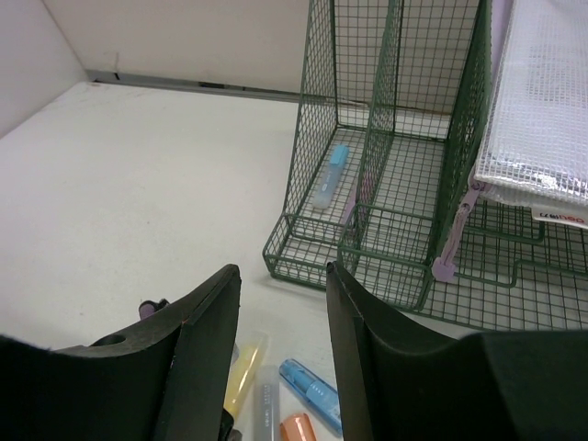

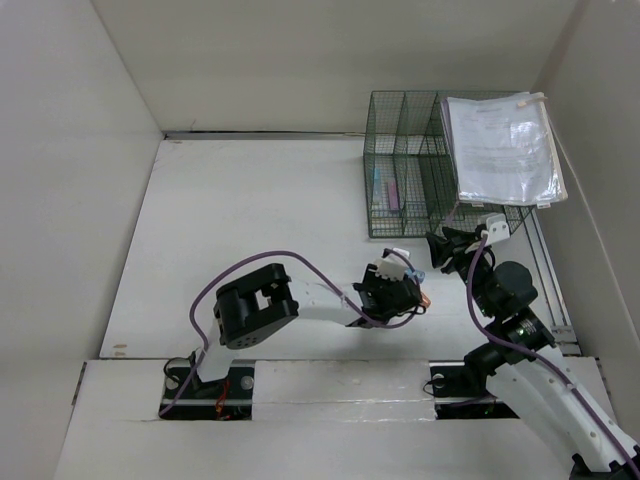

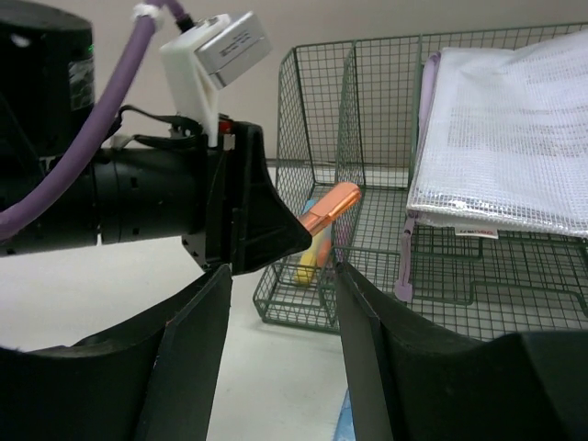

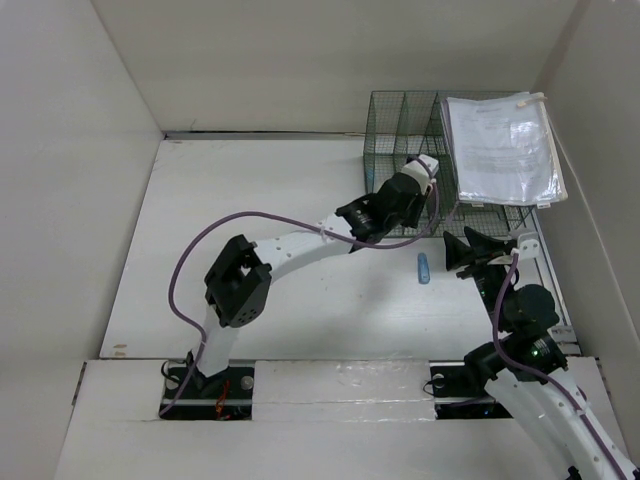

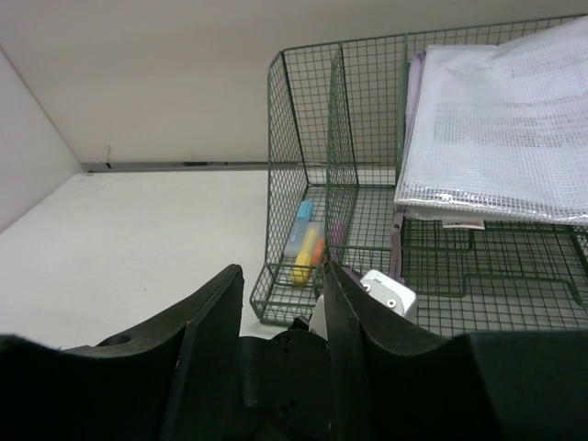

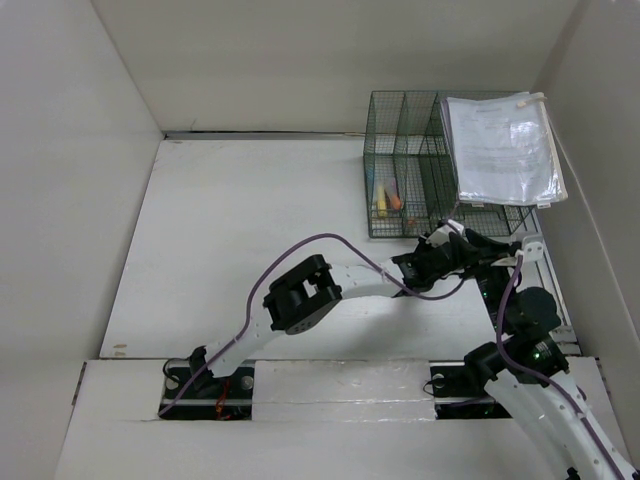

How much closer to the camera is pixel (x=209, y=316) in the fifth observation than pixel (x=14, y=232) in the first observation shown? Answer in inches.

17.5

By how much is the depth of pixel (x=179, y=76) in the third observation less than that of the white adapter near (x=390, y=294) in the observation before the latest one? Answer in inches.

1.6

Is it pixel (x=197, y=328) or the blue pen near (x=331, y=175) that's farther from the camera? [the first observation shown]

blue pen near (x=331, y=175)

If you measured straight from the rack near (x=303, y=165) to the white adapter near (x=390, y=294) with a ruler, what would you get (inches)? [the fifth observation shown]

17.7

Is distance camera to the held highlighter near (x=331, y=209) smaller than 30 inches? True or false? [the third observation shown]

True.

